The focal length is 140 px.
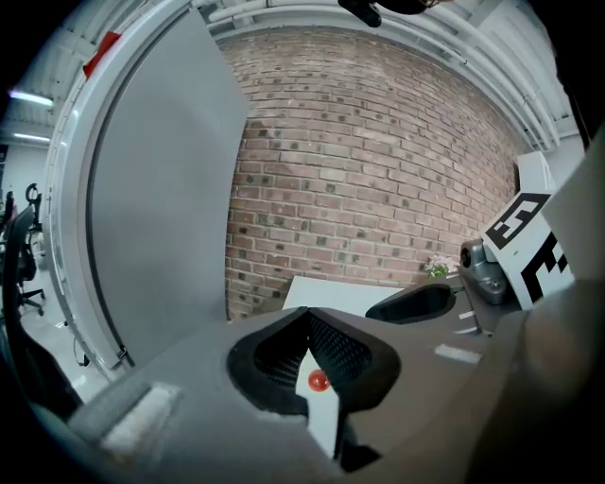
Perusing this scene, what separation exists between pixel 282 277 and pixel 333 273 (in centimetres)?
23.4

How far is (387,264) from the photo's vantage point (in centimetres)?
60.3

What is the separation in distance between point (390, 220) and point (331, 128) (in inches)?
19.35

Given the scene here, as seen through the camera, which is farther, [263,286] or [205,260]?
[263,286]

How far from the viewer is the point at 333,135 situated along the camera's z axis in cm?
53.9

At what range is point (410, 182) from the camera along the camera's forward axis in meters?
0.544

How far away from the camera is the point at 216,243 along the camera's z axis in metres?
0.502

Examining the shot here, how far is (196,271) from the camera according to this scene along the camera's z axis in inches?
15.61

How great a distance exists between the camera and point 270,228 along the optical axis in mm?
614

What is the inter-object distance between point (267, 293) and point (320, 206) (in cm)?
48.0

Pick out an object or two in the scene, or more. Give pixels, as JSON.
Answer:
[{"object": "red ball", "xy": [319, 381]}]

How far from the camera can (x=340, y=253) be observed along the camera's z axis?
0.610m

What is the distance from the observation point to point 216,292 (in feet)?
1.744

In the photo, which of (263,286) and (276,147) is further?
(263,286)

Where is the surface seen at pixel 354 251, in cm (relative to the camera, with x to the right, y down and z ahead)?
(21.8, 5.6, 60.5)

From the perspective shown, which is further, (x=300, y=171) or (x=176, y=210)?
(x=300, y=171)

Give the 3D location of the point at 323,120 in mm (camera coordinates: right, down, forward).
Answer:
(88, -535, 530)

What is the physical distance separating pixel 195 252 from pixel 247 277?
31.5 centimetres
